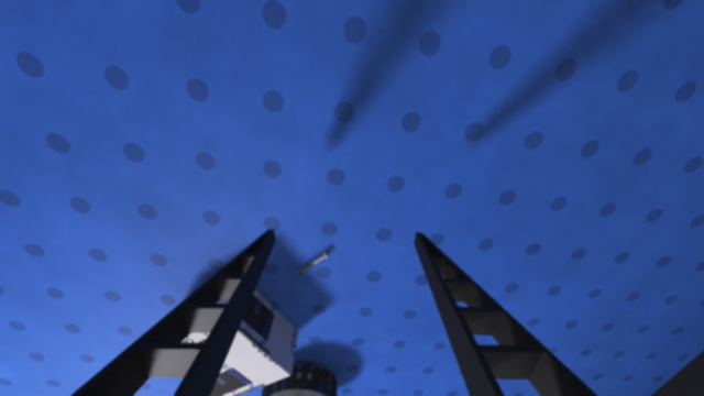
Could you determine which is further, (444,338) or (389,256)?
(444,338)

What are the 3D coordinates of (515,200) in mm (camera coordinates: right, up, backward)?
(134, -2, -201)

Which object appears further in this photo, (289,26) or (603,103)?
(603,103)

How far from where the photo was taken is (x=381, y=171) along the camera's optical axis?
0.604 feet

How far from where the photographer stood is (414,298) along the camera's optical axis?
0.799 feet

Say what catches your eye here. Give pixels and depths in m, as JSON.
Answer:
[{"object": "box", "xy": [255, 350], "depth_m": 0.199}, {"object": "bolt", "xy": [315, 262], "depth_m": 0.212}]

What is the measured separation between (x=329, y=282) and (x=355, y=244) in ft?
0.158

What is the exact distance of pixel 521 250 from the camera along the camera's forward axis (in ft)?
0.735

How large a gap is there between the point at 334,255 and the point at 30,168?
22.5 centimetres

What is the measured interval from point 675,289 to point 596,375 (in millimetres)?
152

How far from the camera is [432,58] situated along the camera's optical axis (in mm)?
154

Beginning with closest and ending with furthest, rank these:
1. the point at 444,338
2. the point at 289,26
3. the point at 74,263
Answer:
the point at 289,26
the point at 74,263
the point at 444,338

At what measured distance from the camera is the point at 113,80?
0.150 m

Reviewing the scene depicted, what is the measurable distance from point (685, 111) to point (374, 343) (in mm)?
325

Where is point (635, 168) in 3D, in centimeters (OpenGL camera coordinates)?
(22.5, 2.3, -19.4)

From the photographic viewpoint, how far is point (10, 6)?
13.3 centimetres

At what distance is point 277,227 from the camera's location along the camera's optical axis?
0.200 metres

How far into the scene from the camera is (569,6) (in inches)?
5.74
